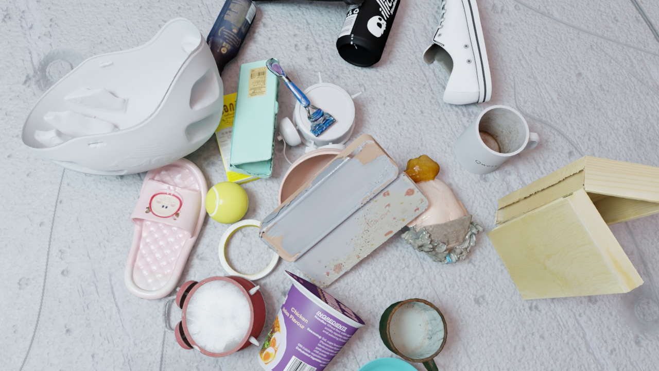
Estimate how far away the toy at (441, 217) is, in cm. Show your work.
Edge pixels: (408, 160), (470, 251)
Real size parallel to the image plane ~ 17.2 cm
Size in the image = sqrt((470 - 408)**2 + (251 - 160)**2) = 110 px
Focal length ~ 470 px
Distance from the camera = focal length * real size / size in the image = 470 * 17.2 / 110 = 73.5 cm
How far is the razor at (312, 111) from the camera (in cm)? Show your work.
Edge pixels: (266, 63), (329, 127)
Real size parallel to the image plane ~ 13.9 cm
Size in the image = sqrt((329 - 266)**2 + (127 - 63)**2) = 90 px
Distance from the camera = focal length * real size / size in the image = 470 * 13.9 / 90 = 72.6 cm
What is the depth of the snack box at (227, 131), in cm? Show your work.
Edge pixels: (224, 95), (246, 182)
Real size parallel to the image plane ~ 14.7 cm
Size in the image = sqrt((246 - 224)**2 + (182 - 95)**2) = 90 px
Distance from the camera = focal length * real size / size in the image = 470 * 14.7 / 90 = 76.8 cm
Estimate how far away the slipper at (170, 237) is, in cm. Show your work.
Edge pixels: (188, 160), (139, 297)
Real size parallel to the image plane ~ 22.1 cm
Size in the image = sqrt((188 - 139)**2 + (297 - 160)**2) = 145 px
Distance from the camera = focal length * real size / size in the image = 470 * 22.1 / 145 = 71.6 cm
